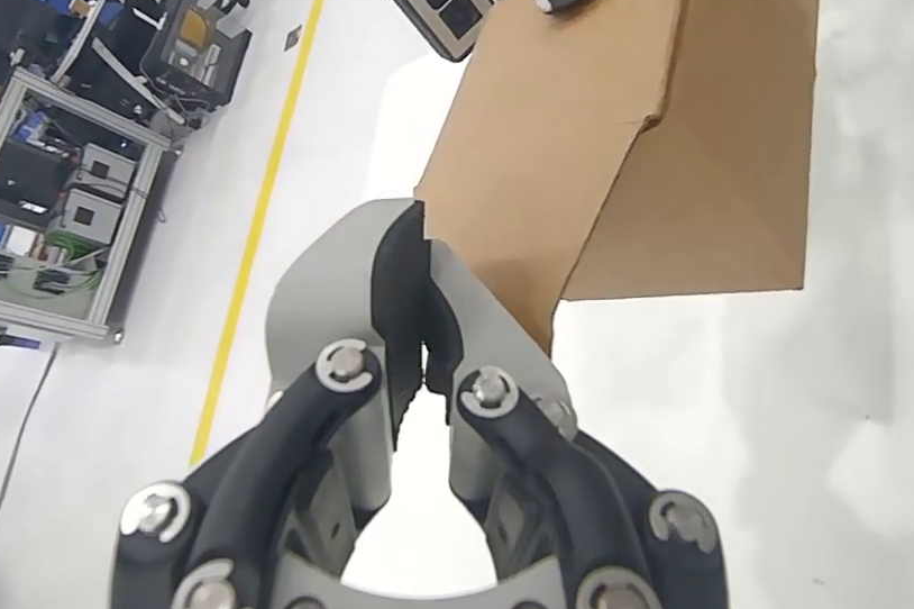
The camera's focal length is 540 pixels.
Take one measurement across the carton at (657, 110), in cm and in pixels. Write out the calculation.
True size ≈ 10.5 cm
Endpoints: (454, 97), (810, 120)
Apparent size = √((810 - 454)² + (120 - 97)²) = 357 px
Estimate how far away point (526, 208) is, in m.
0.134
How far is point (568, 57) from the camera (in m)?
0.141
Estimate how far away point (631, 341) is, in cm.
39.9
